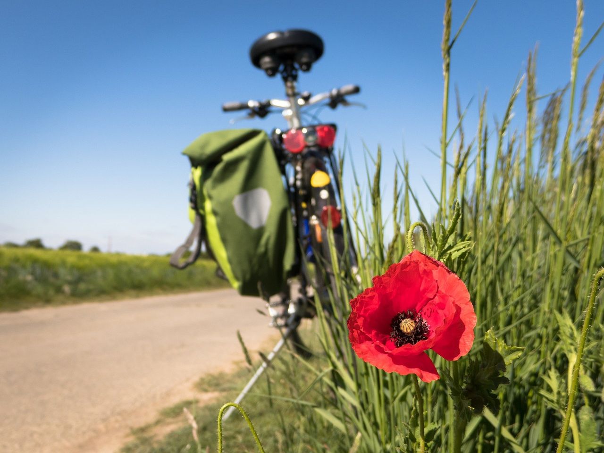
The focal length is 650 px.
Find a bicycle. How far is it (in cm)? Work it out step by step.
Pixel: (304, 177)
Opposite edges: (295, 29), (306, 349)
Apparent size = √((306 - 295)² + (349 - 29)²) = 320 px
Actual size ≈ 95.7 cm
Depth = focal length × actual size / apparent size = 650 × 95.7 / 320 = 194.4 cm
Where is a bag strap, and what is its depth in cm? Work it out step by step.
Pixel: (191, 236)
Opposite edges: (184, 267), (191, 178)
Apparent size = √((191 - 184)² + (267 - 178)²) = 89 px
Actual size ≈ 25.5 cm
Depth = focal length × actual size / apparent size = 650 × 25.5 / 89 = 186.2 cm
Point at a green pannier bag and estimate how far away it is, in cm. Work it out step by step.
Pixel: (240, 211)
Opposite edges: (222, 131), (258, 294)
Apparent size = √((258 - 222)² + (294 - 131)²) = 167 px
Actual size ≈ 46.9 cm
Depth = focal length × actual size / apparent size = 650 × 46.9 / 167 = 182.5 cm
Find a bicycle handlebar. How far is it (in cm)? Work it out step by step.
Pixel: (285, 104)
Opposite edges: (222, 110), (360, 90)
Apparent size = √((360 - 222)² + (110 - 90)²) = 139 px
Actual size ≈ 49.0 cm
Depth = focal length × actual size / apparent size = 650 × 49.0 / 139 = 229.1 cm
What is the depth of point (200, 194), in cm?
181.8
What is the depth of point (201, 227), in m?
1.862
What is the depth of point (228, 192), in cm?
178.4
